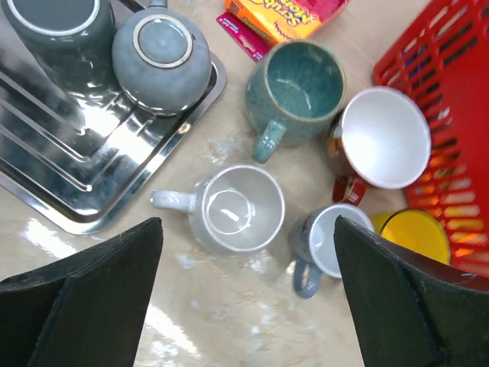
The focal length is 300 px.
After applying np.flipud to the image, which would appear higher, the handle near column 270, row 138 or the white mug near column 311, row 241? the white mug
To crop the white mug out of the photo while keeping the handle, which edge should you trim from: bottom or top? bottom
